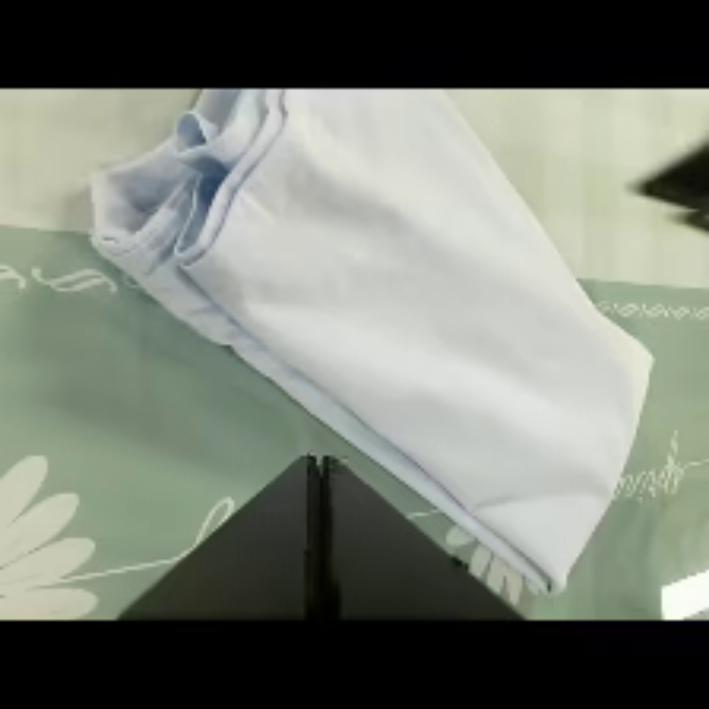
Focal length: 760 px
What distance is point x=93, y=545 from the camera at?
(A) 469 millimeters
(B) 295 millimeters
B
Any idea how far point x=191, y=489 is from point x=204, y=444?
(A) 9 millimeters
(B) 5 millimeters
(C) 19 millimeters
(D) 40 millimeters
C
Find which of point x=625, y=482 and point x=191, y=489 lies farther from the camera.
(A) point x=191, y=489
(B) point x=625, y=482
B
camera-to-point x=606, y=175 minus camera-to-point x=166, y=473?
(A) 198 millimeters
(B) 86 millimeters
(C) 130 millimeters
A
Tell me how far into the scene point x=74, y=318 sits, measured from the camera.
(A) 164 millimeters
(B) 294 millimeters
B
